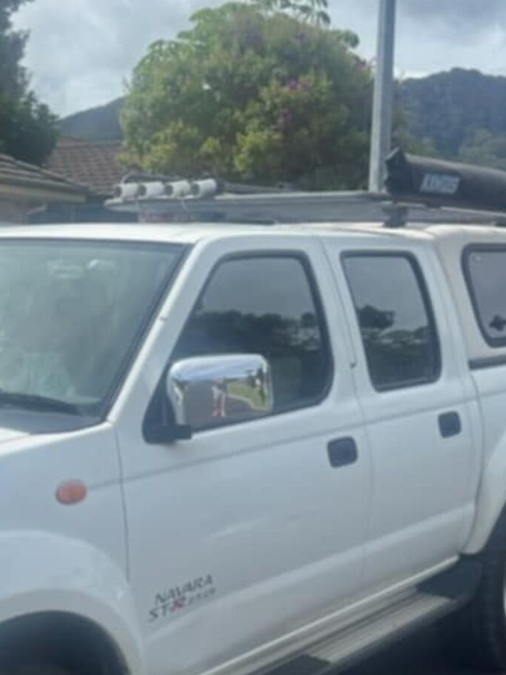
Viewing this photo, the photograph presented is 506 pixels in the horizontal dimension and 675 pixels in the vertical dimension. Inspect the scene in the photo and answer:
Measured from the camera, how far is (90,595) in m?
3.37

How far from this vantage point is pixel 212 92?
24.5 metres

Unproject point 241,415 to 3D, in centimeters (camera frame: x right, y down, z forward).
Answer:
(-3, 23, 413)

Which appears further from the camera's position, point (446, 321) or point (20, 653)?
point (446, 321)

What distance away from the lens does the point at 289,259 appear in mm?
4730

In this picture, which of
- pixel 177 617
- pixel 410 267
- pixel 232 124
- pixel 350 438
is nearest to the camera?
pixel 177 617

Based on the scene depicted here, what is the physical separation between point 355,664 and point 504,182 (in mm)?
2478

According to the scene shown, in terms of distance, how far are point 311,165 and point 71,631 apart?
2126 cm

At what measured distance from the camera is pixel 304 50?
24455 mm

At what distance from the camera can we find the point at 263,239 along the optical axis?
4.60 meters

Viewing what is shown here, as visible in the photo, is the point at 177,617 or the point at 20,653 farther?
the point at 177,617

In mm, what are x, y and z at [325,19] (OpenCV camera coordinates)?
(1228, -5521, 25267)

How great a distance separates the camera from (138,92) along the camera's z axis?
2554 centimetres

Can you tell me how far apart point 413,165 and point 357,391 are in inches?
55.9

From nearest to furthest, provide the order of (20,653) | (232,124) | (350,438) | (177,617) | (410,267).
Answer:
(20,653) → (177,617) → (350,438) → (410,267) → (232,124)

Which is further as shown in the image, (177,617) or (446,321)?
(446,321)

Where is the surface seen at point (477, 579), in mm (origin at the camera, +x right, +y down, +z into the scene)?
(909, 980, 5688)

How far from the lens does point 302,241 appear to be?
190 inches

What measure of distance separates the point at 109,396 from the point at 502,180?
10.9 ft

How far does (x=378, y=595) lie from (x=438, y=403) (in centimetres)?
79

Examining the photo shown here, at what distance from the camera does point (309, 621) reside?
15.0 feet

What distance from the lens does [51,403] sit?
12.3 feet

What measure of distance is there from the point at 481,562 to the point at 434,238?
1.33m
